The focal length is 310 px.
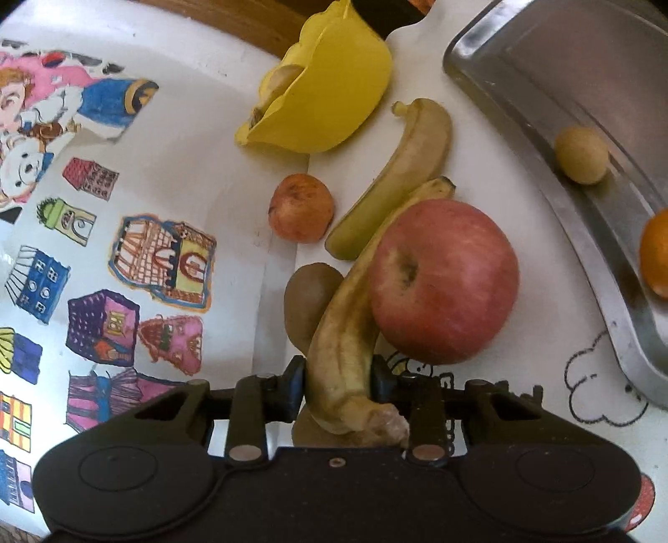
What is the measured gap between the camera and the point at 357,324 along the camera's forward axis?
13.0 centimetres

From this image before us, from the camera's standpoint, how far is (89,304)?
0.620ft

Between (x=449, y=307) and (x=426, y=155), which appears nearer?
(x=449, y=307)

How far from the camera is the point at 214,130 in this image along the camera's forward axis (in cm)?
32.4

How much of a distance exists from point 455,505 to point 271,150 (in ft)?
1.328

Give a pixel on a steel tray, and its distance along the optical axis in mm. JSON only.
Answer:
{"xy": [593, 222], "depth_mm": 97}

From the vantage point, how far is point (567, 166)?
0.337 ft

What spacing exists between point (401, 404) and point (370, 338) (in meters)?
0.036

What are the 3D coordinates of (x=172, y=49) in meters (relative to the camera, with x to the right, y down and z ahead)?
(-0.239, -0.346, 0.303)

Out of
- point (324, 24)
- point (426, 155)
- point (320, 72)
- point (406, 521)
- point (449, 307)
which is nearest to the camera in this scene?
point (406, 521)

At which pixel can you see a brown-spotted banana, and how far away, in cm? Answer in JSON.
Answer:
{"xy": [349, 347], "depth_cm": 12.3}

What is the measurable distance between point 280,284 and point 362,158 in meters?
0.148

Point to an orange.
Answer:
(656,259)

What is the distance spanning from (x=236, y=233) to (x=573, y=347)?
0.291m

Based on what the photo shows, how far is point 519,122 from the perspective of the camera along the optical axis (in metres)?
0.140

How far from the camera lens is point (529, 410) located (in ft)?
0.215

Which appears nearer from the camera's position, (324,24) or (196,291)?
(196,291)

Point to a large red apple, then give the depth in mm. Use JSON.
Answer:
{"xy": [445, 280], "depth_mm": 103}

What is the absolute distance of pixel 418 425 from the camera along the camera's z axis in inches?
2.61

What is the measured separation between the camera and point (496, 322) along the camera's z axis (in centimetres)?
10.1

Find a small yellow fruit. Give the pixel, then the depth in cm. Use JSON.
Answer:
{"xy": [581, 156], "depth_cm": 9.4}

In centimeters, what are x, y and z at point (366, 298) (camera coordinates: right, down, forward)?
(1.3, 0.4, 13.6)
